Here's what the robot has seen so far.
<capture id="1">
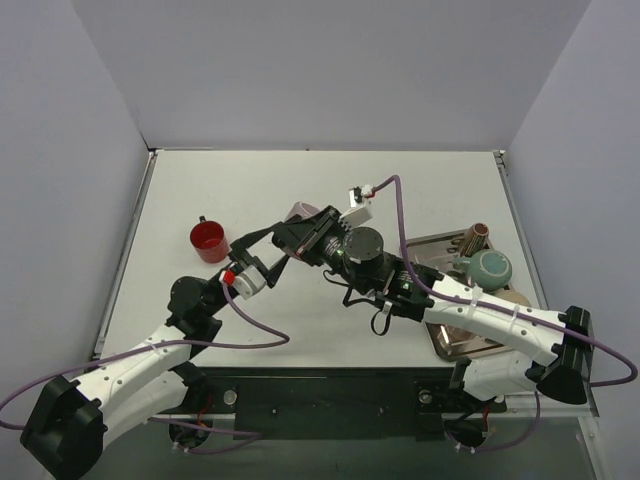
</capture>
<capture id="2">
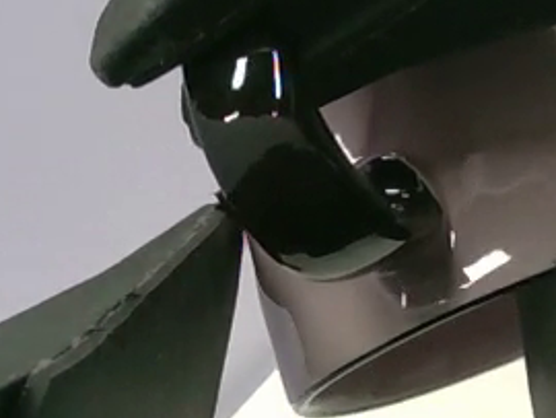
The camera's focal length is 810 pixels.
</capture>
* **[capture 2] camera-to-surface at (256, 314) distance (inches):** 29.6
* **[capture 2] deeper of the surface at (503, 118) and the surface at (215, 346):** surface at (215, 346)
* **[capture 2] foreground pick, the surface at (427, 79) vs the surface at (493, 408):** surface at (427, 79)
